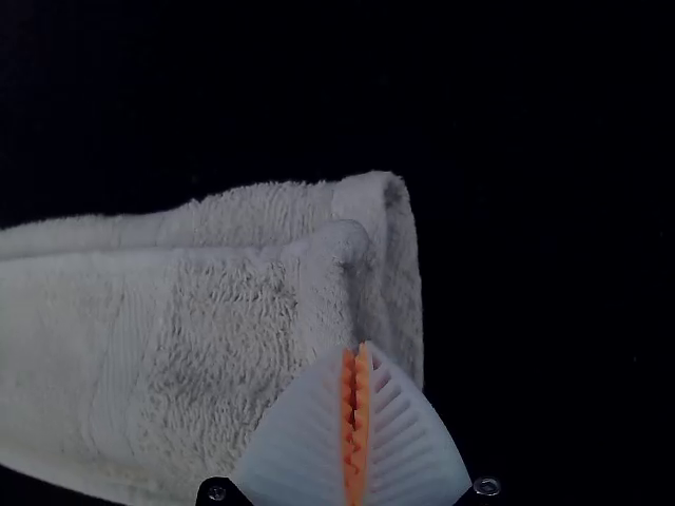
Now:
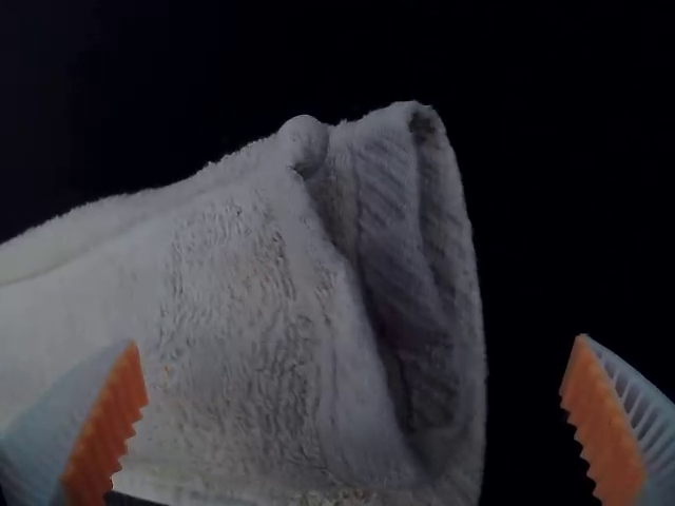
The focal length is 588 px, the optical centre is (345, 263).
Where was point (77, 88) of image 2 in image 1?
[44, 101]
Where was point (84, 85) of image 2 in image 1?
[52, 100]
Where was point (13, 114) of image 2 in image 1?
out of view
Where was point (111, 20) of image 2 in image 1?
[83, 39]
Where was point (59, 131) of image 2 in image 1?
[23, 142]
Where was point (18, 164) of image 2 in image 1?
out of view
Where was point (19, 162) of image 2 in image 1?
out of view
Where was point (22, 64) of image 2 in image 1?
out of view
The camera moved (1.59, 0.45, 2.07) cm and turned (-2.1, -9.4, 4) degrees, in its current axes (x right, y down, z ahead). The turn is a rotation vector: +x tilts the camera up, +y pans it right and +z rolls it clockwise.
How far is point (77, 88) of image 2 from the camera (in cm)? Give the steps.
In image 1: (44, 101)
Lens distortion: too large to triangulate
Depth ≈ 25.2 cm
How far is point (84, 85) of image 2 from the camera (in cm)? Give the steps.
In image 1: (52, 100)
Lens distortion: too large to triangulate
Depth ≈ 24.8 cm
